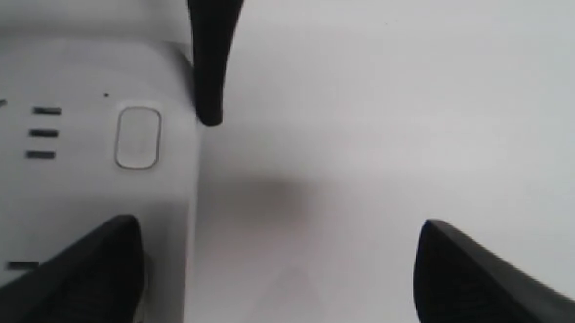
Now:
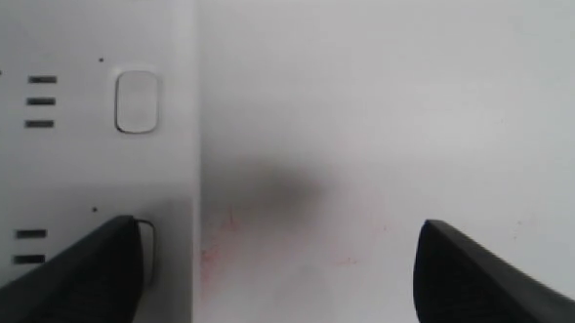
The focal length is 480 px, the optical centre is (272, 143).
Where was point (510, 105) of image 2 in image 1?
hidden
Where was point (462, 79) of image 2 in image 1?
hidden
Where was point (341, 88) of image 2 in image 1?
[337, 252]
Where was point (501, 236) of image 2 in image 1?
out of view
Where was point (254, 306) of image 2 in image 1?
out of view
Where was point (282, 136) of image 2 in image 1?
[273, 305]
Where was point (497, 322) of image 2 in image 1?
on the gripper
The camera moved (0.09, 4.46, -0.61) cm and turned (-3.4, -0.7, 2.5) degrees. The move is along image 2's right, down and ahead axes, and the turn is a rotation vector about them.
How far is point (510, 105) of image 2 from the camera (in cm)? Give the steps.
In image 1: hidden, so can't triangulate
Estimated depth: about 17.1 cm
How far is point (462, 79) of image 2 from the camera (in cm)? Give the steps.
In image 1: hidden, so can't triangulate
Estimated depth: about 17.1 cm
